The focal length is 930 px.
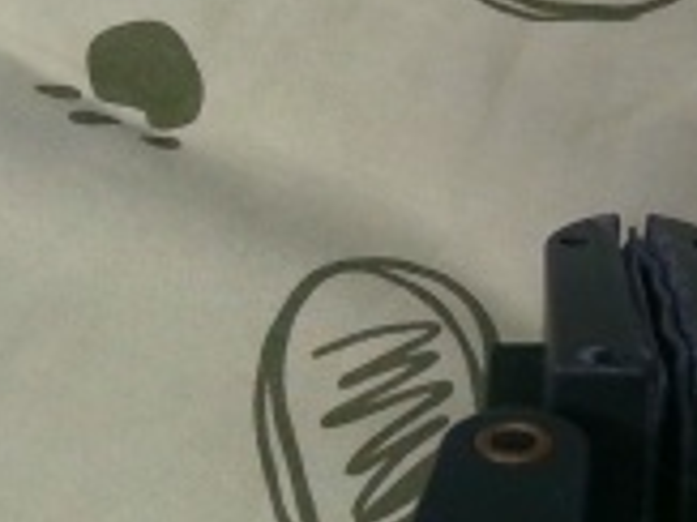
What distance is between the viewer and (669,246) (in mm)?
89

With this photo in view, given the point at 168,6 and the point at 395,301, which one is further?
the point at 168,6

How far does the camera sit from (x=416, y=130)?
130 millimetres

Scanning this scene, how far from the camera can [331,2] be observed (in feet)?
0.49

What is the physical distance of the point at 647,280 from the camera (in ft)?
0.29

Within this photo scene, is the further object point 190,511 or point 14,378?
point 14,378

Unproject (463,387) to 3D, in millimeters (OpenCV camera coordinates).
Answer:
(13, 14, 105)

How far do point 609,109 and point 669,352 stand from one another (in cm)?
5.6

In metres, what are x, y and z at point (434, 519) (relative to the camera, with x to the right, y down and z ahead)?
(0.006, 0.017, 0.061)

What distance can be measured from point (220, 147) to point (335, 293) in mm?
35

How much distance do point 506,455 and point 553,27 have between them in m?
0.08

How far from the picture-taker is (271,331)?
0.395 feet

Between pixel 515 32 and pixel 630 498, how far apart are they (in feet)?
0.26

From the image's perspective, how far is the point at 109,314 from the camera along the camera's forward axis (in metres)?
0.13

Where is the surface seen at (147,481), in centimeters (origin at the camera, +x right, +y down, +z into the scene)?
(-2.3, 2.6, 11.7)

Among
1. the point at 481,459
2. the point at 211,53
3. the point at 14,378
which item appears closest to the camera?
the point at 481,459

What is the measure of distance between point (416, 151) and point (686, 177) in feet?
0.12

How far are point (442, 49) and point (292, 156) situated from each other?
27 mm

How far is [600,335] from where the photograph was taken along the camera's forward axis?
0.250ft

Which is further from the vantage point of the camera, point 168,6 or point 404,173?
point 168,6

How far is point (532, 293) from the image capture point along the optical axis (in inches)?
4.33

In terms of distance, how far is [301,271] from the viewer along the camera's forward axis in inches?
4.88

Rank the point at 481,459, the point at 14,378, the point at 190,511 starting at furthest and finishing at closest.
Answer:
the point at 14,378, the point at 190,511, the point at 481,459
